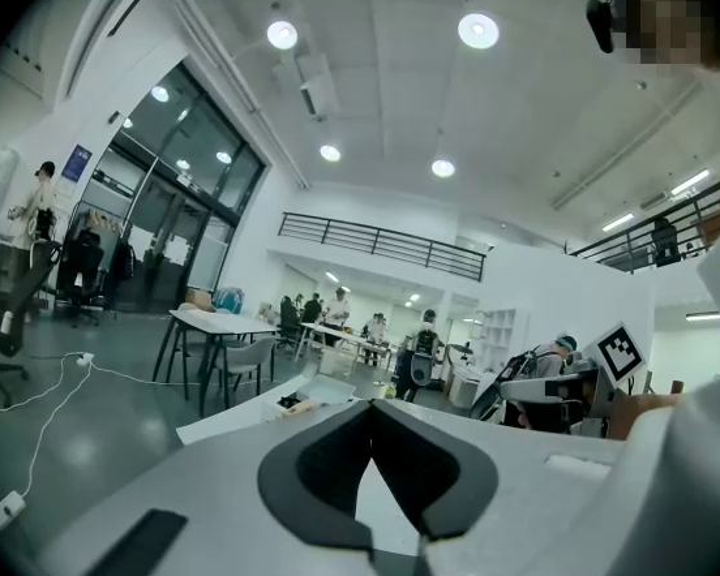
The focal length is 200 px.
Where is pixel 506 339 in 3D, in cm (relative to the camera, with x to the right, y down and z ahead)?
(235.1, 80.7, 263.6)

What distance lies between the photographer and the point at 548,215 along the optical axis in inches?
173.46

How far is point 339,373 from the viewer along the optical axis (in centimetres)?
354.7

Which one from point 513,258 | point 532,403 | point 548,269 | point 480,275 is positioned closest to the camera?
point 532,403

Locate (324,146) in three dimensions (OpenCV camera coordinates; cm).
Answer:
(-96.6, -371.0, 458.9)

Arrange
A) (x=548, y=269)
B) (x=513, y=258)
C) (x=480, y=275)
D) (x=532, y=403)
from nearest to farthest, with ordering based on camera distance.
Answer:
(x=532, y=403)
(x=548, y=269)
(x=513, y=258)
(x=480, y=275)

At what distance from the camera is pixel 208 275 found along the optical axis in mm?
4283

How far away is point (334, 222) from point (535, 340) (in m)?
5.577

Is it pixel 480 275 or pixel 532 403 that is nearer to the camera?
pixel 532 403

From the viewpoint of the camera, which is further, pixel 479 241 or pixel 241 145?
pixel 479 241

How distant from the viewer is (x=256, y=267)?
18.183 feet

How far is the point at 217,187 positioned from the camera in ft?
12.903

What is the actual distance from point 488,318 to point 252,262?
19.991 ft

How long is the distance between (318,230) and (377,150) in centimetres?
290.0

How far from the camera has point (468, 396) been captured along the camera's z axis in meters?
2.888

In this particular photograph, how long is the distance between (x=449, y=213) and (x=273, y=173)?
5.335 meters

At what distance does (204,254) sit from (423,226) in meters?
5.773

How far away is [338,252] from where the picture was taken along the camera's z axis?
216.56 inches

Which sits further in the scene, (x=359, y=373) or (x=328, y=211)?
(x=328, y=211)

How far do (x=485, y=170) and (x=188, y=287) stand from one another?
8.016m

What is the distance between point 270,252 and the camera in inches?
238.20

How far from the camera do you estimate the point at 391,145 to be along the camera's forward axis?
15.921 feet

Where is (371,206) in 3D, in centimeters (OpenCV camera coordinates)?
(32.1, -249.9, 583.1)
